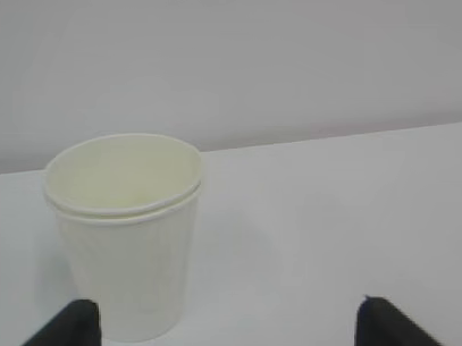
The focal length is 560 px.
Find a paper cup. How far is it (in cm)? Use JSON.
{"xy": [126, 235], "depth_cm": 24.1}
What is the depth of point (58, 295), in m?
0.317
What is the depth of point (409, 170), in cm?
45.0
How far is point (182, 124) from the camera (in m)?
0.469
